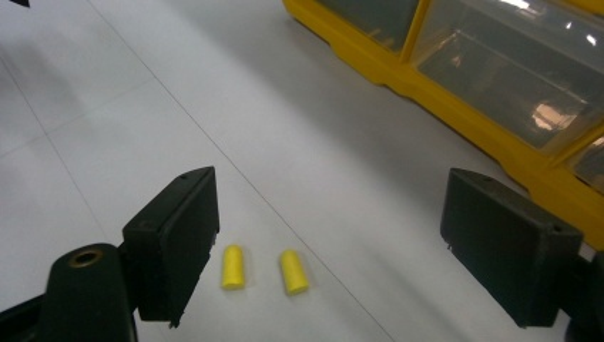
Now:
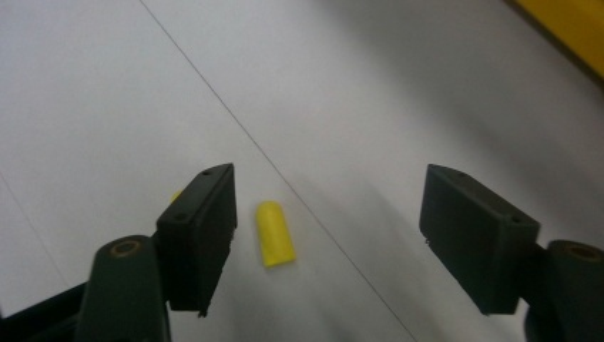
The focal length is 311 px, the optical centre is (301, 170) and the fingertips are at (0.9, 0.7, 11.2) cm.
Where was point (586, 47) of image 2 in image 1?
[484, 144]
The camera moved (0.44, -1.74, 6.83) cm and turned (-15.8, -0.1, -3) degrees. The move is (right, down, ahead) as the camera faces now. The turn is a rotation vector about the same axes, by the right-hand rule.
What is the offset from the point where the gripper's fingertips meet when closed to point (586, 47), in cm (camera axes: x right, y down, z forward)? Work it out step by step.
Same point in image 1: (484, 144)
Lens distortion: small
With the camera's turn undone = (484, 144) rotated by (15.8, 0.1, 3) degrees = (499, 64)
Parallax in x = 499 − 586 = -87 px
Pixels from centre = 499 − 301 = 198 px
Depth = (focal length × move right − pixels from centre × move ahead) ÷ parallax = (311 × 0.44 − 198 × 6.83) ÷ (-87) = (136.84 − 1352.34) ÷ (-87) = -1215.5 ÷ (-87) = 14.0 cm
Right of the camera = (x − centre x) × depth ÷ focal length = (586 − 301) × 14.0 ÷ 311 = 12.8 cm
Down from the camera = (y − centre y) × depth ÷ focal length = (47 − 170) × 14.0 ÷ 311 = -5.5 cm
Offset = (right, down, depth) − fingertips = (12.8, -5.5, 14.0) − (0.9, 0.7, 11.2) = (11.9, -6.2, 2.8) cm
Between the fingers? no
